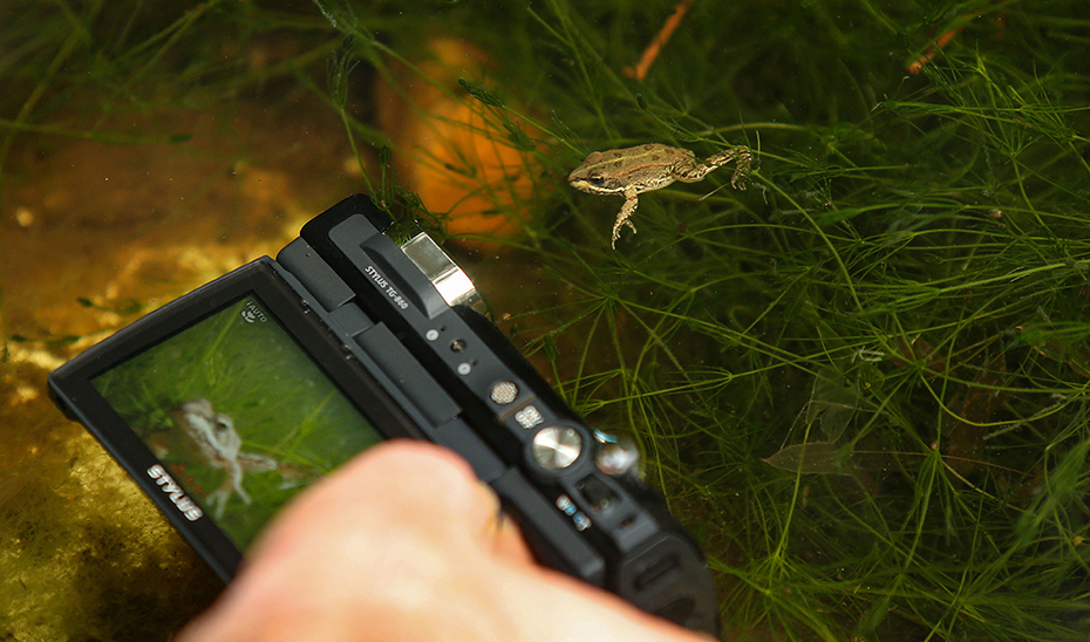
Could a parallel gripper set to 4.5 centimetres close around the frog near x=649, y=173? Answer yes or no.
Yes.
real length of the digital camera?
12.1 centimetres.
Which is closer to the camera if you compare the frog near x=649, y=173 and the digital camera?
The digital camera.
